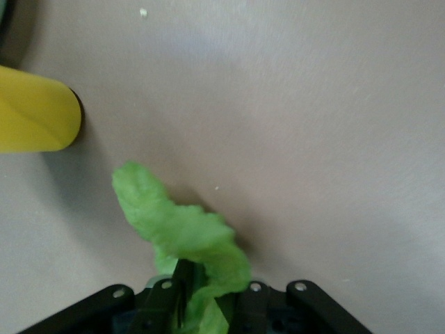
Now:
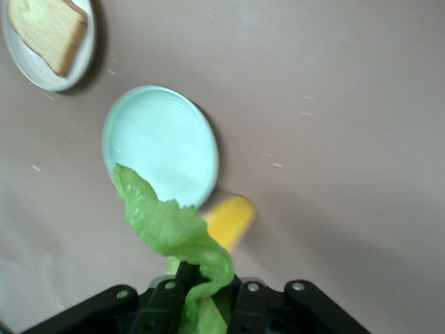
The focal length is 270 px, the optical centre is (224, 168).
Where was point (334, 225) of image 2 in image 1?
[238, 166]
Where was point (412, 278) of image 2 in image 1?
[379, 308]
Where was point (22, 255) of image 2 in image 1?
out of view
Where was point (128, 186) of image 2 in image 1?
moved
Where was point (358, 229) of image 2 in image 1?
[287, 181]
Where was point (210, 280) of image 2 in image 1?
moved
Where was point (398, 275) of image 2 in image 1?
[351, 298]
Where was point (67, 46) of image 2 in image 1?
out of view
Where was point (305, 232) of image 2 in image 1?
[175, 178]
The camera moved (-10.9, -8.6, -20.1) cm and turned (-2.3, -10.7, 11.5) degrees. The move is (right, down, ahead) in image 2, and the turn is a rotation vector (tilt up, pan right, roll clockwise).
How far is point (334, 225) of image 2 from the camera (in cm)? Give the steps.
Match in image 1: (238, 166)
Lens distortion: small
Without the rotation = (238, 166) rotated by (2.3, 10.7, -11.5) degrees = (288, 147)
Parallax in y = 147 - 225 = -78 px
Pixels from centre = 147 - 168 = -21 px
Depth = (focal length * move down - pixels from centre * move ahead) / parallax = (270 * (-8.6) - (-21) * (-20.1)) / (-78) = (-2322 - 422.1) / (-78) = -2744.1 / (-78) = 35.2 cm
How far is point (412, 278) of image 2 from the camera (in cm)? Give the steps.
Match in image 1: (379, 308)
Lens distortion: small
Without the rotation = (379, 308) rotated by (2.3, 10.7, -11.5) degrees = (480, 271)
Parallax in x = 480 - 412 = 68 px
Pixels from centre = 480 - 224 = 256 px
Depth = (focal length * move right - pixels from centre * move ahead) / parallax = (270 * (-10.9) - 256 * (-20.1)) / 68 = (-2943 - (-5145.6)) / 68 = 2202.6 / 68 = 32.4 cm
